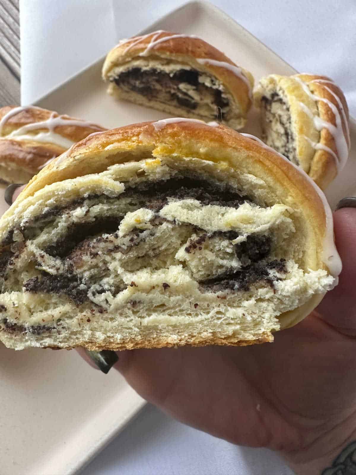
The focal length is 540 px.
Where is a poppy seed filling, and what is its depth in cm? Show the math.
Location: (174, 88)
Edges: (112, 78), (228, 100)
Size in pixels = sqrt((228 - 112)**2 + (100 - 78)**2) = 118 px
True size ~ 6.4 cm
Depth = focal length * true size / size in pixels = 540 * 6.4 / 118 = 29.3 cm
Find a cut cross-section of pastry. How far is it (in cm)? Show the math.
Location: (179, 77)
Edges: (106, 57), (250, 97)
Size in pixels = sqrt((250 - 106)**2 + (97 - 57)**2) = 149 px
True size ~ 8.0 cm
Depth = focal length * true size / size in pixels = 540 * 8.0 / 149 = 29.0 cm
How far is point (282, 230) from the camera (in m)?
0.169
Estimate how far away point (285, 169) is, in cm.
16.8
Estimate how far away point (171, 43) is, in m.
0.276
